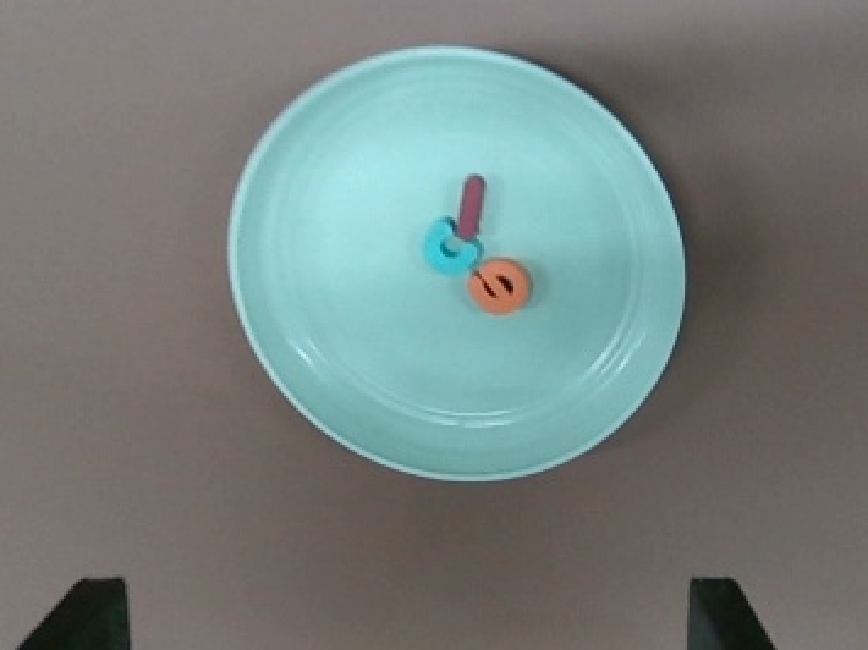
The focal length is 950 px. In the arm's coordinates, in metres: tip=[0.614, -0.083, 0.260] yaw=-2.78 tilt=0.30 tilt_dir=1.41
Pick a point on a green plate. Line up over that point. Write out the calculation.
Green plate: at (434, 387)
Spot straight below the gripper: (536, 183)
Gap right in the image ≈ -0.048 m
Gap up in the image ≈ -0.097 m
Image right, in the arm's axes = (cos(yaw), sin(yaw)) = (cos(-2.78), sin(-2.78)) = (-0.935, -0.354)
Image up, in the arm's axes = (-sin(yaw), cos(yaw)) = (0.354, -0.935)
Move = gap right × image right + gap up × image up = -0.048 × (-0.935, -0.354) + (-0.097) × (0.354, -0.935) = (0.011, 0.108) m
Goal = tip + move = (0.614, -0.083) + (0.011, 0.108) = (0.625, 0.025) m
Length of the move = √(0.011² + 0.108²) = 0.109 m
Already lined up (within 0.02 m)? 0.109 ≥ 0.02, so no
